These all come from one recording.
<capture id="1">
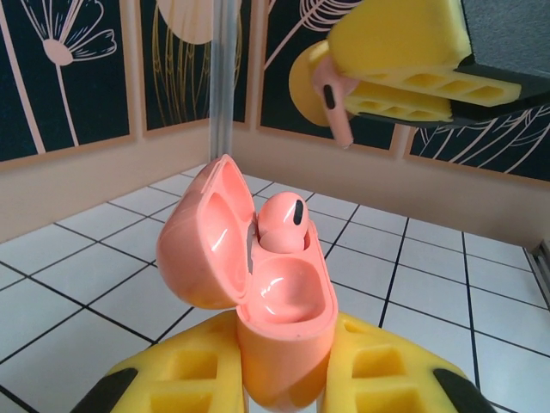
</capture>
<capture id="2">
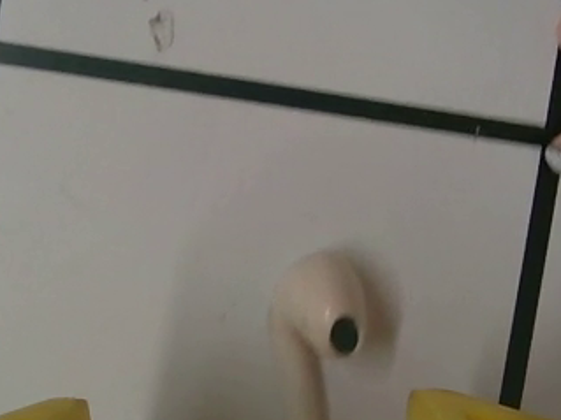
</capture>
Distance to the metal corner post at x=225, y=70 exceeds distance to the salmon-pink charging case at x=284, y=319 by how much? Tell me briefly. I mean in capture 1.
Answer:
28 inches.
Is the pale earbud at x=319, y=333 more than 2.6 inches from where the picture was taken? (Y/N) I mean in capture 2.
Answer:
Y
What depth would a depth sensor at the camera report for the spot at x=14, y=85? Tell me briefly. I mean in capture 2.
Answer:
Around 5 inches.
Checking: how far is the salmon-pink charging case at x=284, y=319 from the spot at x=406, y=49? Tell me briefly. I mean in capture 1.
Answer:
Straight line: 3 inches.
